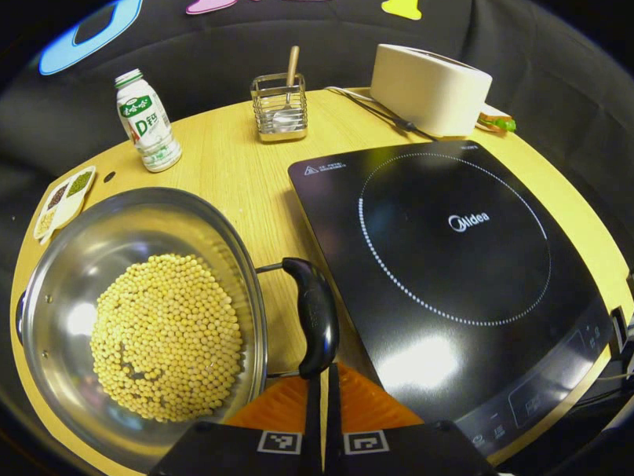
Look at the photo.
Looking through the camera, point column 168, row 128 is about 29.7 cm away.
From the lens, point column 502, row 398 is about 10.1 cm away.
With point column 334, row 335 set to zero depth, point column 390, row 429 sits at -5.2 cm.
